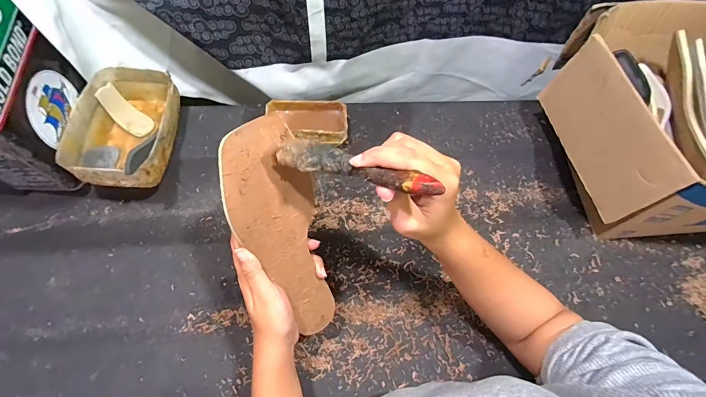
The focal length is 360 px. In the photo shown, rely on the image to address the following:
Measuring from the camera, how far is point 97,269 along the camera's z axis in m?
0.48

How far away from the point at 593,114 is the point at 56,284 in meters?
0.76

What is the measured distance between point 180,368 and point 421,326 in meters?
0.31

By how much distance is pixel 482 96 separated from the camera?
94.2 cm

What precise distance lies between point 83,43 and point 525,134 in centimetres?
81.5

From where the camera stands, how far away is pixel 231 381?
440 mm

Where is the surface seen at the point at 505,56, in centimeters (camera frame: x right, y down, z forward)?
(34.9, -32.3, 81.5)

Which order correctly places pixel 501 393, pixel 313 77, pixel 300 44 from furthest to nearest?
pixel 313 77, pixel 300 44, pixel 501 393

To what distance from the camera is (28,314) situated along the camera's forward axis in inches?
18.23

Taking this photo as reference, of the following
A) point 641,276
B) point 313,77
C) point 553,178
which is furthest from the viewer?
point 313,77

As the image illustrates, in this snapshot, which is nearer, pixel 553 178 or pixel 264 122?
pixel 264 122

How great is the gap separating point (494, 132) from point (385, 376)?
425 mm

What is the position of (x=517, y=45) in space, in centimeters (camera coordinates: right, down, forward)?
(36.1, -33.4, 78.1)

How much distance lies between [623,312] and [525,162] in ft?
0.85

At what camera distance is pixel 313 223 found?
54.4 cm

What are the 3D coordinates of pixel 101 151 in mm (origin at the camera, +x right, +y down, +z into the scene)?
(-380, -71, 541)

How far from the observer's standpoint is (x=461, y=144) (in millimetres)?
600

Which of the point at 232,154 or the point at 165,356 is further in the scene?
the point at 165,356

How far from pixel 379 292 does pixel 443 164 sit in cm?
27.1

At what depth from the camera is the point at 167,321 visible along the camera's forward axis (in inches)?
18.39

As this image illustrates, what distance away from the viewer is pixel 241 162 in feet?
1.03

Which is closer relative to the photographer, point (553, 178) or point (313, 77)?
point (553, 178)

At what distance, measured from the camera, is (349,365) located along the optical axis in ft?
1.48
